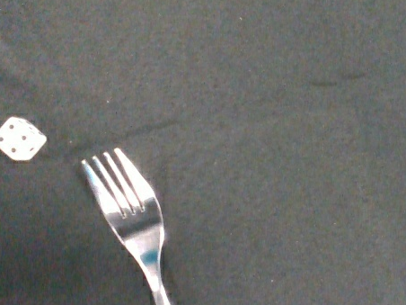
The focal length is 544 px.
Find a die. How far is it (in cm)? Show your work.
Pixel: (19, 139)
Endpoints: (2, 125), (36, 154)
Size in the image = √((36 − 2)² + (154 − 125)²) = 45 px
Real size ≈ 2.3 cm
Depth = focal length × real size / size in the image = 544 × 2.3 / 45 = 27.8 cm
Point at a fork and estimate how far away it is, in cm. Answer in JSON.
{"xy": [135, 226], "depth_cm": 29.0}
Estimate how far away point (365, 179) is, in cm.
28.7
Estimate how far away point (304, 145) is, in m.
0.288
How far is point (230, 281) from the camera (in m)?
0.289
